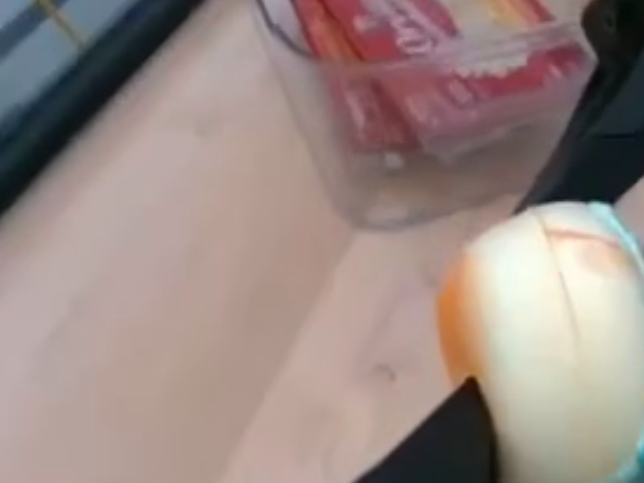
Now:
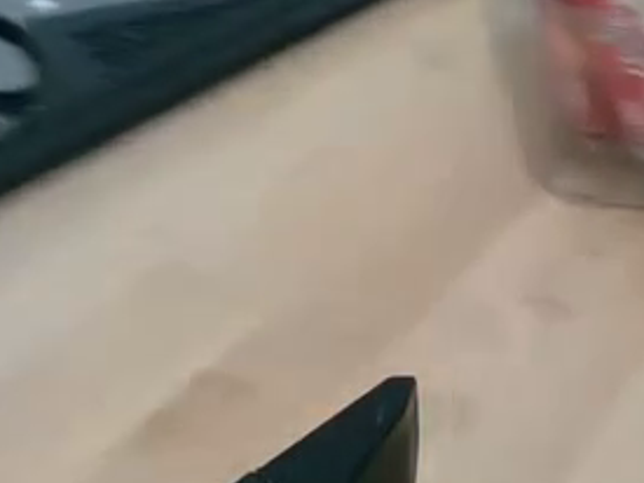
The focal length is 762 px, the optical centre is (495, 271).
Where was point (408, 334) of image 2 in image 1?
[226, 477]
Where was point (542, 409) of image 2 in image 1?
out of view
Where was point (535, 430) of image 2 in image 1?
out of view
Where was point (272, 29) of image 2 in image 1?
out of view
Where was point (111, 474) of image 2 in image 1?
out of view
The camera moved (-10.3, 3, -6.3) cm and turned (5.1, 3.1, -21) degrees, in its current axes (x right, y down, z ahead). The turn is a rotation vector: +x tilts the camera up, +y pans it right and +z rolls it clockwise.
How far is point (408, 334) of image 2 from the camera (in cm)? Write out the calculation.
Same point in image 1: (226, 477)
Lens distortion: small
Without the rotation = (226, 477) rotated by (-5.1, -3.1, 21) degrees = (101, 432)
Shift in x = 101 - 408 = -307 px
Pixels from centre = 101 - 495 = -394 px
Depth = (focal length * move right - pixels from centre * move ahead) / shift = (762 * (-10.3) - (-394) * (-6.3)) / (-307) = (-7848.6 - 2482.2) / (-307) = -10330.8 / (-307) = 33.7 cm
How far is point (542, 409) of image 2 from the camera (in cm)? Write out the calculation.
Same point in image 1: out of view, so can't triangulate
Estimated depth ~ 33.2 cm
